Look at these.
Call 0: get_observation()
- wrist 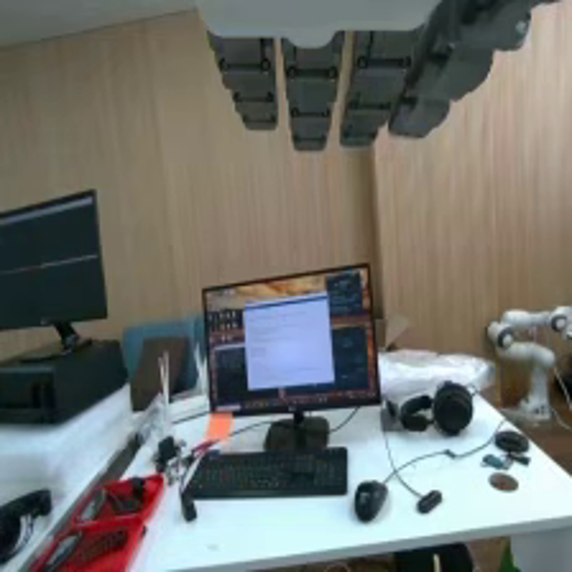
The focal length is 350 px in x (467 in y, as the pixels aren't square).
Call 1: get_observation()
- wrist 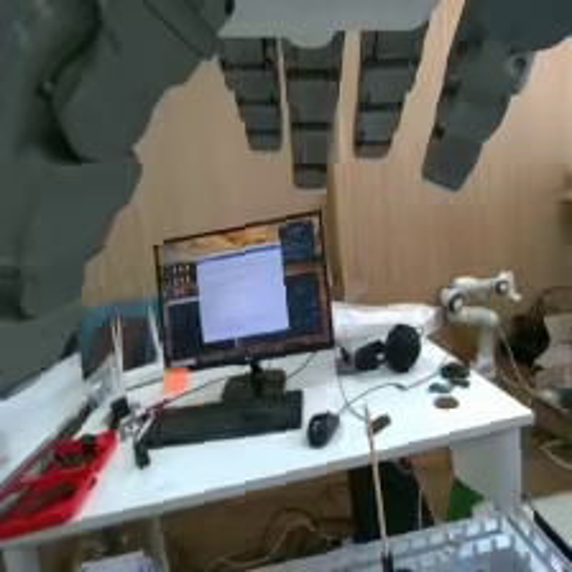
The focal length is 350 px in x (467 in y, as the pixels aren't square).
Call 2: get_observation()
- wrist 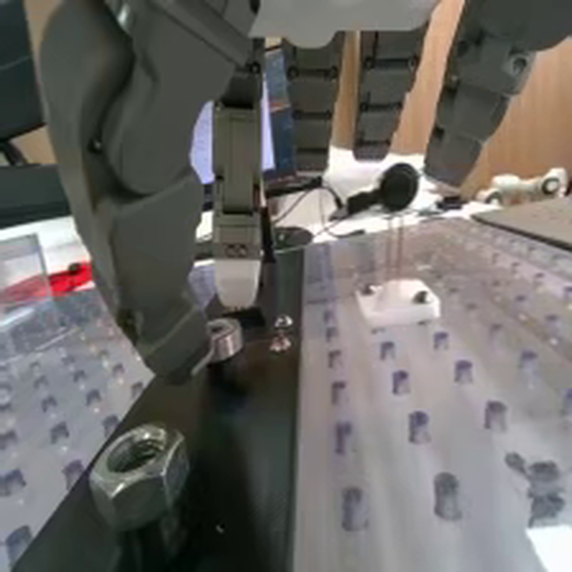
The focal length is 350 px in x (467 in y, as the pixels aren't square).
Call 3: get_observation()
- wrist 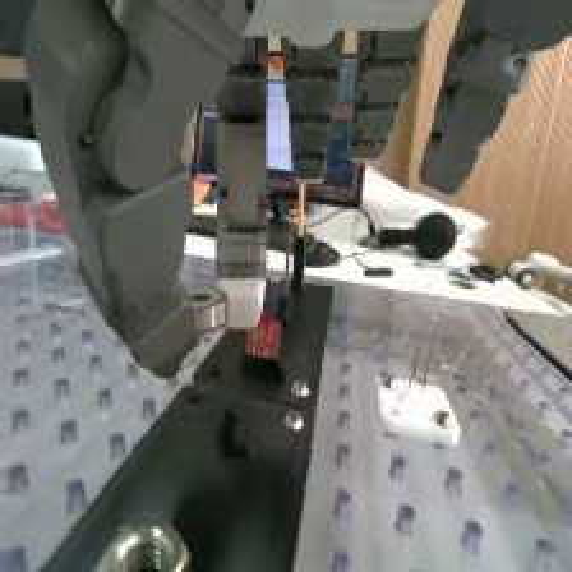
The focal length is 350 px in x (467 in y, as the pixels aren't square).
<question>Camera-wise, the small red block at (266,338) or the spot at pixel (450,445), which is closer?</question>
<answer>The spot at pixel (450,445).</answer>
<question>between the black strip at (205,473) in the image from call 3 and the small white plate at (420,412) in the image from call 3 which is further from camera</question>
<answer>The small white plate.</answer>
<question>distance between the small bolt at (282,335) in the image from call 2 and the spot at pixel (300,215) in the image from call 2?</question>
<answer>1013 mm.</answer>
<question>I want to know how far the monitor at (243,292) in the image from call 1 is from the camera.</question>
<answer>1062 mm.</answer>
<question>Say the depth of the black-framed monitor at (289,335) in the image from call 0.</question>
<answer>1060 mm.</answer>
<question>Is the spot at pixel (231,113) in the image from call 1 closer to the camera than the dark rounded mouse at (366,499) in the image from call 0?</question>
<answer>No.</answer>
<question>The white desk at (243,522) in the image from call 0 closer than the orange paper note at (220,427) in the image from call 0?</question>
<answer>Yes.</answer>
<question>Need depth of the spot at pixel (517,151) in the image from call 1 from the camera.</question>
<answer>2603 mm.</answer>
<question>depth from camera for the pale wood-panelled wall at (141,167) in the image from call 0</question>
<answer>2579 mm.</answer>
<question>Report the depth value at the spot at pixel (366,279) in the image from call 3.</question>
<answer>690 mm.</answer>
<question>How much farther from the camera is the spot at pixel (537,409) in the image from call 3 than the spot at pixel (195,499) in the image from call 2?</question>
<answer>118 mm.</answer>
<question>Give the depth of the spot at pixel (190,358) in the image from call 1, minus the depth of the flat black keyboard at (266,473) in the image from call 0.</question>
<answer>143 mm.</answer>
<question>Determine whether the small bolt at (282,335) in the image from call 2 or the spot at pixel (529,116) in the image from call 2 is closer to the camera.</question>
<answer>The small bolt at (282,335) in the image from call 2.</answer>
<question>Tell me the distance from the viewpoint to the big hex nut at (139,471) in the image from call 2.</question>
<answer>74 mm.</answer>
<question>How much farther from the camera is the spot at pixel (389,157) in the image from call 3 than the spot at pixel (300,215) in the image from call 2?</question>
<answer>1250 mm.</answer>
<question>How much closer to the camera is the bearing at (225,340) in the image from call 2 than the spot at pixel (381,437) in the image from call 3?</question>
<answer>33 mm.</answer>
